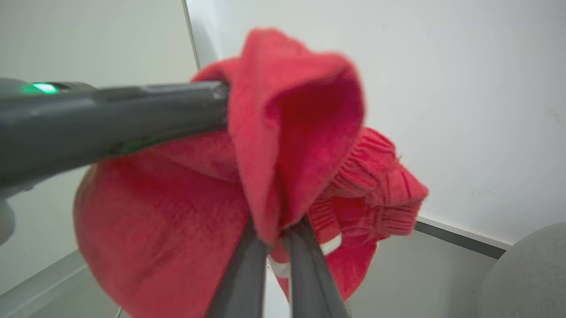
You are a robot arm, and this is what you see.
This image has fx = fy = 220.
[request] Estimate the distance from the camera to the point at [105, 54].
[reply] 51.4 centimeters.
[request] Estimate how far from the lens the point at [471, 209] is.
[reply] 59.3 centimeters.
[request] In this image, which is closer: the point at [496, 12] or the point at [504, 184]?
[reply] The point at [496, 12].
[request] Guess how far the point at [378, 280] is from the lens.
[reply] 60.5 centimeters.
